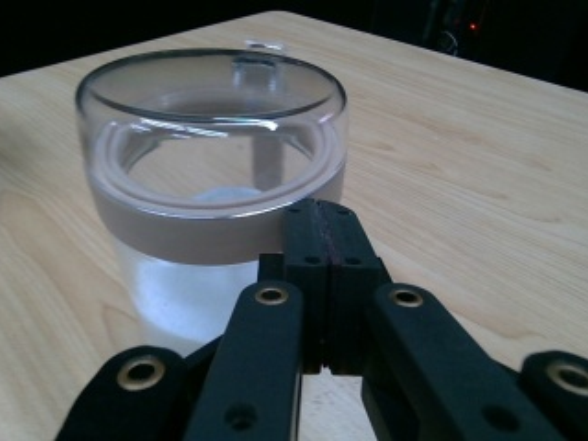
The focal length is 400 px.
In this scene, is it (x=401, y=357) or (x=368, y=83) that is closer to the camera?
(x=401, y=357)

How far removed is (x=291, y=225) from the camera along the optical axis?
9.6cm

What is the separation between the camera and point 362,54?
46.2 centimetres

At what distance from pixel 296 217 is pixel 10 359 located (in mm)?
145

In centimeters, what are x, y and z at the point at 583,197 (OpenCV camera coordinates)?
(19.0, -1.5, 26.6)

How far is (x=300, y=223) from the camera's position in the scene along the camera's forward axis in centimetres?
9.7

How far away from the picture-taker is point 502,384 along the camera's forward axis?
0.052 meters

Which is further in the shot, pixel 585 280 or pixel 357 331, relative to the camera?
pixel 585 280

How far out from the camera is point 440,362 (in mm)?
56

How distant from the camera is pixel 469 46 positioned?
1.667m

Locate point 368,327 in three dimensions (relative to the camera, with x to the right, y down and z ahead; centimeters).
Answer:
(1.4, 2.0, 7.5)

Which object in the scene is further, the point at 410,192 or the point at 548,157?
the point at 548,157

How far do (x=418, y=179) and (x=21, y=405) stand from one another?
24.6 cm

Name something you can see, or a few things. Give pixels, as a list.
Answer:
- jar (210, 173)

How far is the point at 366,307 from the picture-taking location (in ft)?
0.249

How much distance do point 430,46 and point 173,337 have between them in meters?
1.729

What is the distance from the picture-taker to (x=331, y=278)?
0.263 ft
